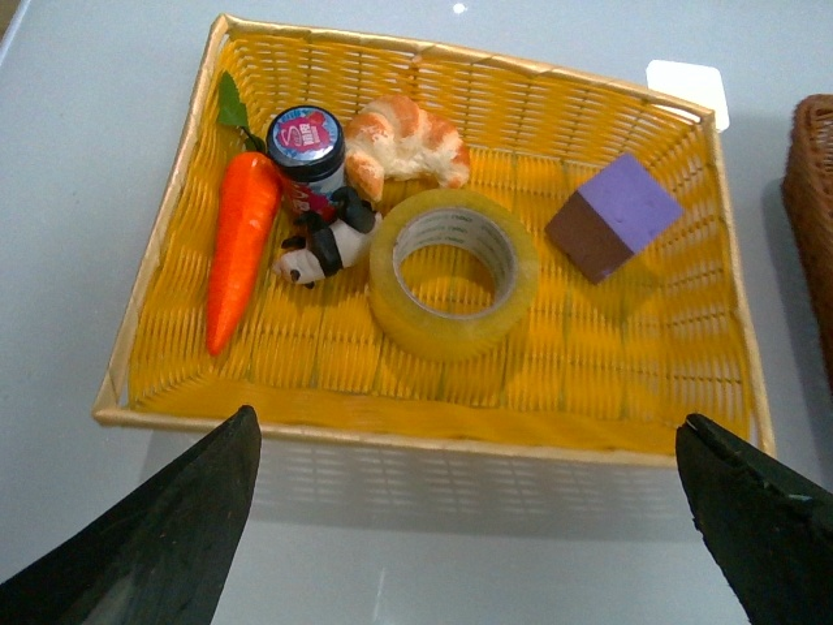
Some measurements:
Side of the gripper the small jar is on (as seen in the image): left
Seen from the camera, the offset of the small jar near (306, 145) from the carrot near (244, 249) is 1.8 inches right, 2.3 inches up and 1.1 inches back.
